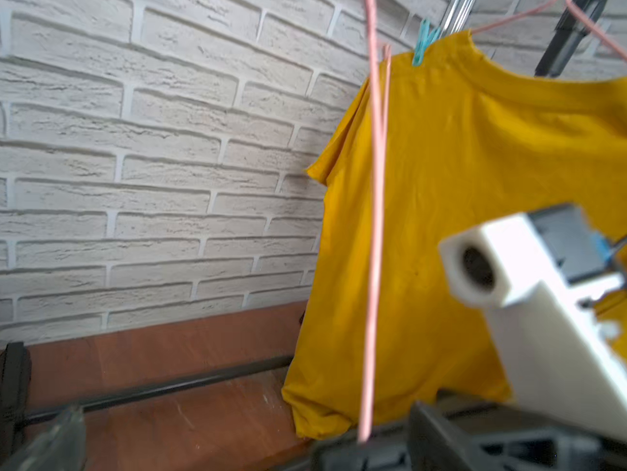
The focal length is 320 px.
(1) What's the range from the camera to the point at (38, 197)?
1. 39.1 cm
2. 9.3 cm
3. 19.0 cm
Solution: 1
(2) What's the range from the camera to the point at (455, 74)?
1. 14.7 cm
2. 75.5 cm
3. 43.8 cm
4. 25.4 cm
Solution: 3
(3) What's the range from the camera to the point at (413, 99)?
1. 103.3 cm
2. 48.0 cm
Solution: 2
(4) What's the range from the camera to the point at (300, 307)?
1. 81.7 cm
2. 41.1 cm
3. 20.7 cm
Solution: 1
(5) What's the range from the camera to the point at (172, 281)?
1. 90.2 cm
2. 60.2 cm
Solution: 2
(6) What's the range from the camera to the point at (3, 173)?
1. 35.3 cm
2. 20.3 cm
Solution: 1
